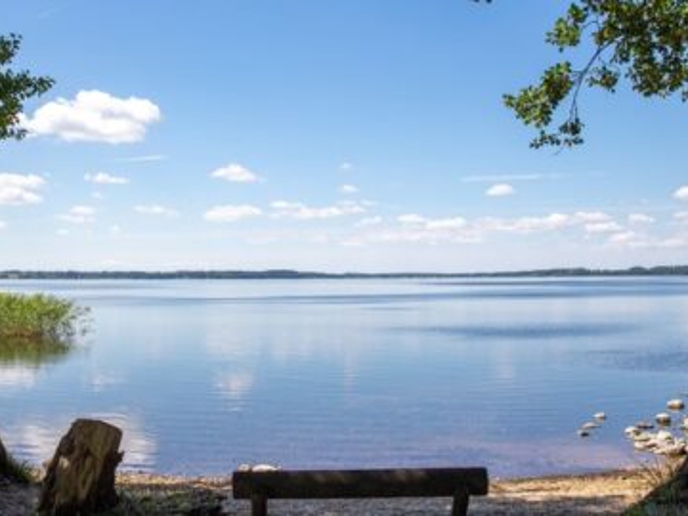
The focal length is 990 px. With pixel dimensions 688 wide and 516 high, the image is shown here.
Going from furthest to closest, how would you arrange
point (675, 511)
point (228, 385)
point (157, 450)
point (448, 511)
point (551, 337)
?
point (551, 337), point (228, 385), point (157, 450), point (448, 511), point (675, 511)

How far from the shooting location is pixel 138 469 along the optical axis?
22.2 metres

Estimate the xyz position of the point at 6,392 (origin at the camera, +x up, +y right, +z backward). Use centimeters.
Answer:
(-480, -1201, -3539)

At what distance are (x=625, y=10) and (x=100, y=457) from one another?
8632mm

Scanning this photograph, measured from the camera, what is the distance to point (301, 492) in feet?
29.3

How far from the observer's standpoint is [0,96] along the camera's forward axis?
13.8 m

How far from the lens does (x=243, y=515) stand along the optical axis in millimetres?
11154

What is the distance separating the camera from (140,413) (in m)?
31.8

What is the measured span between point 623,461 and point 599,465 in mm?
643

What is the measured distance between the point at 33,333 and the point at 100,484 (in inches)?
1800

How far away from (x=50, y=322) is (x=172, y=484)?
41.5 m

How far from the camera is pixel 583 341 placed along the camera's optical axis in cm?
6370

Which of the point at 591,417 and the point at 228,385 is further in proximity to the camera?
the point at 228,385

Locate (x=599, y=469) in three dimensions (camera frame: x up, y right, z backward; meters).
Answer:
(-4.79, 5.79, -22.39)

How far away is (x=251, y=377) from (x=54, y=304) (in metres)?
18.6

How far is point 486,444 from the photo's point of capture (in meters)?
26.2

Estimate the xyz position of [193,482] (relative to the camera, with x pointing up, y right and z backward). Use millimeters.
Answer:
(-3808, -2543, -16812)

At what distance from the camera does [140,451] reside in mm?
24889

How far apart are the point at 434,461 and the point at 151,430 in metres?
8.81

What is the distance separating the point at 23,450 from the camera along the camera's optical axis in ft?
81.4

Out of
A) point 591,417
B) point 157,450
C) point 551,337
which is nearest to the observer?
point 157,450

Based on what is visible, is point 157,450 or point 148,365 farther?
point 148,365

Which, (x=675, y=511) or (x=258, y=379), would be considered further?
(x=258, y=379)
